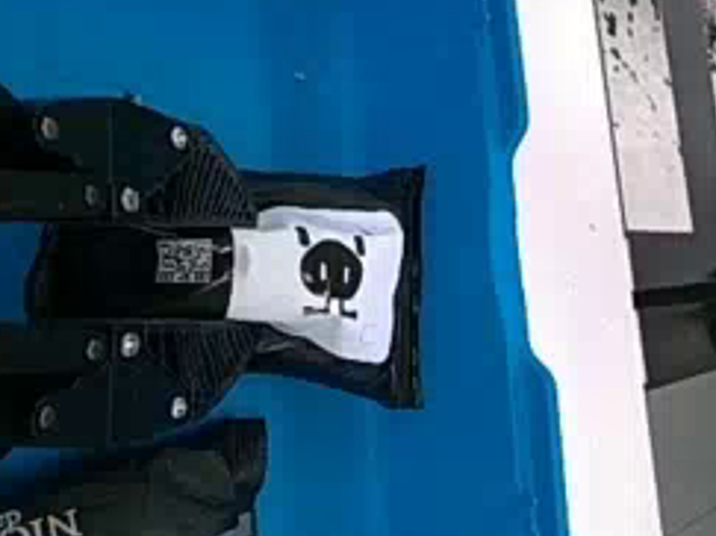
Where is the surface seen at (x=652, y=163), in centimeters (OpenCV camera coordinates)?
(91.3, -32.6, 187.0)

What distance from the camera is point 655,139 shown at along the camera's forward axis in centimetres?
189.5

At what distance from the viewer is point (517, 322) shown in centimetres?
21.9

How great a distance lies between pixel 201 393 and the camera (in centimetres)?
15.8

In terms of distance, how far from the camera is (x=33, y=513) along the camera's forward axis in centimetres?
16.5

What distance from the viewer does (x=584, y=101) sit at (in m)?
0.38

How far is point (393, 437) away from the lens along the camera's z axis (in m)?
0.25

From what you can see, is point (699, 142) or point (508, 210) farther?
point (699, 142)

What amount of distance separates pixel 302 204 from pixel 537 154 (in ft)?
0.63

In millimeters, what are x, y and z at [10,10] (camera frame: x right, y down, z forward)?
(-100, -75, 203)

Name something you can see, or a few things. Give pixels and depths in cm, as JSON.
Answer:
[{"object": "white printed label", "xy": [363, 278], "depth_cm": 19.5}, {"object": "grey-striped black packet", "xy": [119, 516], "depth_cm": 17.5}]

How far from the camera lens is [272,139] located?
0.820 feet

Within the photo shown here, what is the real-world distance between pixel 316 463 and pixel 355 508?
0.98 inches

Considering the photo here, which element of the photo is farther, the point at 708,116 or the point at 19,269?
the point at 708,116

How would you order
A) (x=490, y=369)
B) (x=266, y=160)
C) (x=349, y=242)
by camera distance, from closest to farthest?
(x=349, y=242) → (x=490, y=369) → (x=266, y=160)

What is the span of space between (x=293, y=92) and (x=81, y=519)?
16.3 cm

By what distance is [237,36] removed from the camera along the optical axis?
9.73 inches

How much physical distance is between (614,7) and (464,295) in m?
1.96
